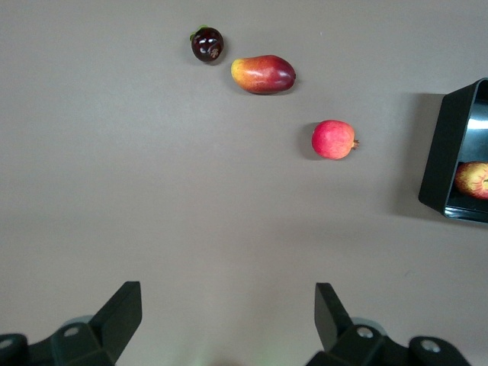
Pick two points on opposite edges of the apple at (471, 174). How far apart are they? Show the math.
Physical size ≈ 6.3 cm
Opposite edges: (471, 162), (471, 196)
Size in the image = 196 - 162 = 34 px
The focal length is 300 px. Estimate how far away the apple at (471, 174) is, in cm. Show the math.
Depth = focal length × physical size / size in the image = 300 × 6.3 / 34 = 55.6 cm
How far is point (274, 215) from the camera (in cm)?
63.2
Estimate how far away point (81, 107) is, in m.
0.614
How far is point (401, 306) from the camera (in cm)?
65.2
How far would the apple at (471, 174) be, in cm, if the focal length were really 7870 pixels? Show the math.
Depth = focal length × physical size / size in the image = 7870 × 6.3 / 34 = 1458.3 cm
